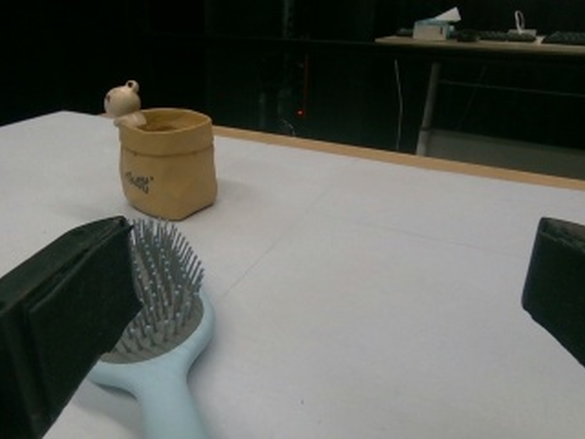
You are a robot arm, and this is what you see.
Operator: Any hairbrush in view? Yes or no?
Robot: yes
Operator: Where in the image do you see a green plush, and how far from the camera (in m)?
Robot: not in frame
